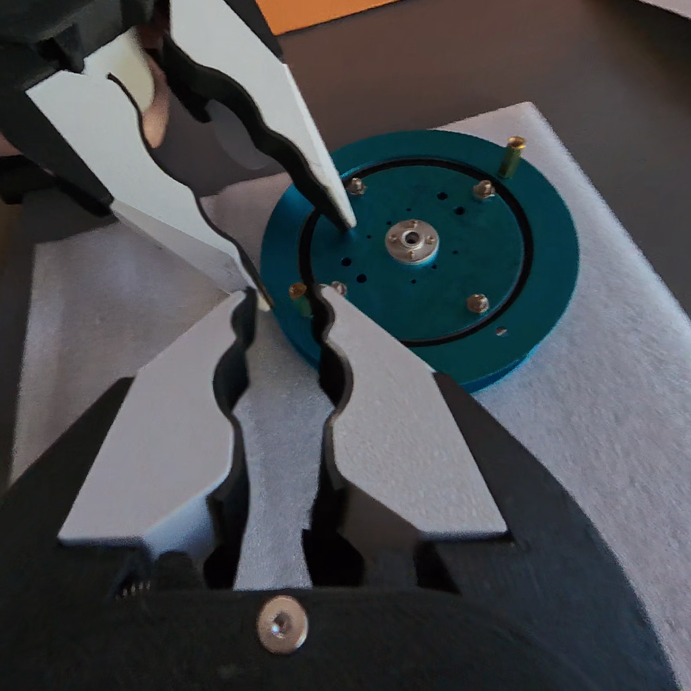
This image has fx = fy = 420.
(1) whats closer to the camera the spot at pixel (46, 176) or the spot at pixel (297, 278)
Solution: The spot at pixel (297, 278) is closest.
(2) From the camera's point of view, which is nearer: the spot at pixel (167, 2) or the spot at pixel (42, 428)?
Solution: The spot at pixel (167, 2) is closest.
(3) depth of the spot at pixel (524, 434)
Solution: The depth is 0.167 m.
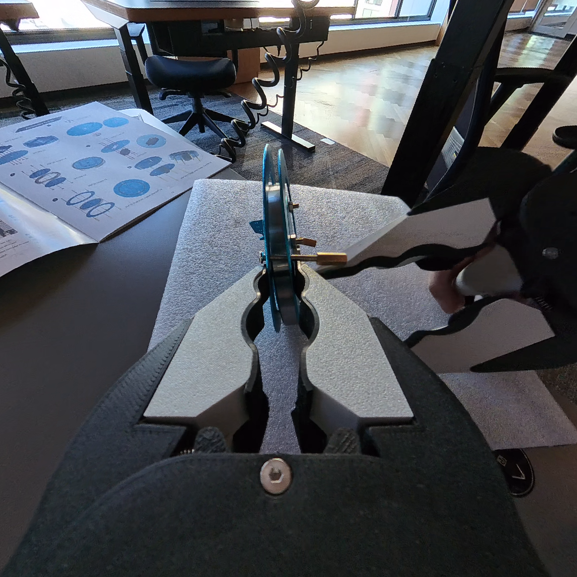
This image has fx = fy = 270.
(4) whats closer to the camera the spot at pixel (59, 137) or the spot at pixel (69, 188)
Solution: The spot at pixel (69, 188) is closest.
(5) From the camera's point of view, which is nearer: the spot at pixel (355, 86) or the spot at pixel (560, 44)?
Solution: The spot at pixel (355, 86) is closest.
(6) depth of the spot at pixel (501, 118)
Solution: The depth is 2.743 m.
